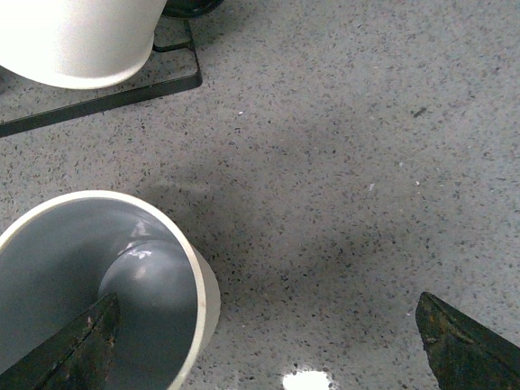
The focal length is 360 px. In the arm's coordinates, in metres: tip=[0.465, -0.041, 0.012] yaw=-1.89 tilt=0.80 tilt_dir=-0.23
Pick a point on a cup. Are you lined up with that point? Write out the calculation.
Cup: at (86, 245)
Going straight down, the gripper lands at: (261, 311)
Gap right in the image ≈ -0.082 m
Gap up in the image ≈ 0.029 m
Image right, in the arm's axes = (cos(yaw), sin(yaw)) = (cos(-1.89), sin(-1.89)) = (-0.314, -0.949)
Image up, in the arm's axes = (-sin(yaw), cos(yaw)) = (0.949, -0.314)
Move = gap right · image right + gap up · image up = -0.082 · (-0.314, -0.949) + 0.029 · (0.949, -0.314) = (0.053, 0.069) m
New position = tip + move = (0.465, -0.041) + (0.053, 0.069) = (0.518, 0.028) m
Length of the move = √(0.053² + 0.069²) = 0.087 m
Lined up (within 0.02 m)? 0.087 ≥ 0.02, so no
